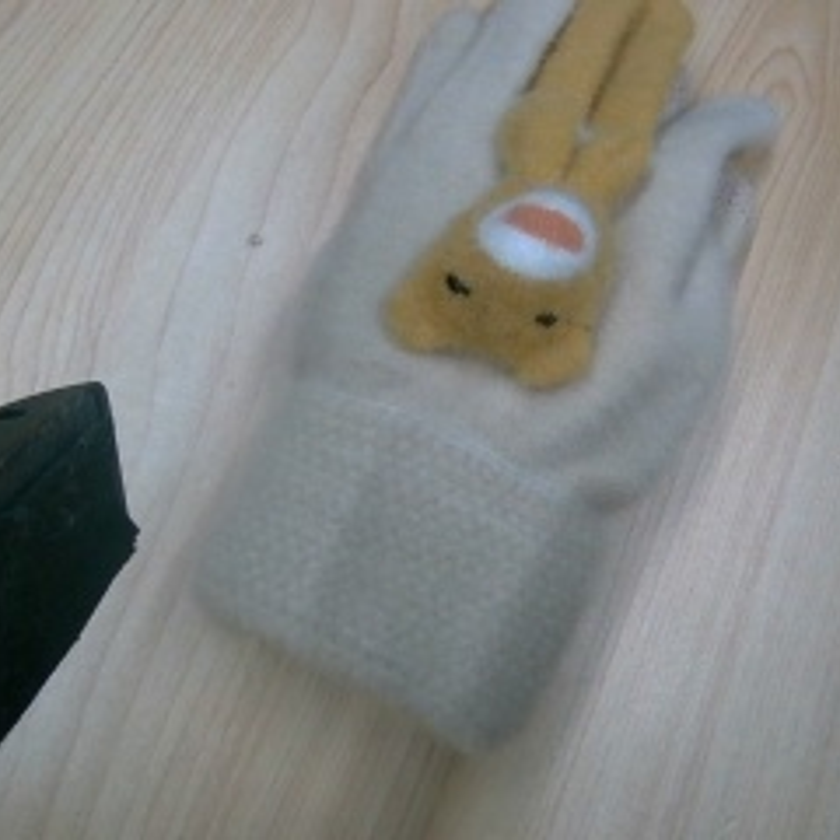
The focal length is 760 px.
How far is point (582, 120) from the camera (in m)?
0.177
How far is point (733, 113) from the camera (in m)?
0.193
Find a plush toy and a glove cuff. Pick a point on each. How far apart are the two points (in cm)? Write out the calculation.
Plush toy: at (502, 292), depth ≈ 14.0 cm
Glove cuff: at (400, 558), depth ≈ 14.0 cm
Difference in the image plane ≈ 5.2 cm
Depth difference = 14.0 - 14.0 = 0.0 cm
Straight-line distance = sqrt(difference in the image plane^2 + depth difference^2) = sqrt(5.2^2 + 0.0^2) = 5.2 cm
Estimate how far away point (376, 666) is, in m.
0.138
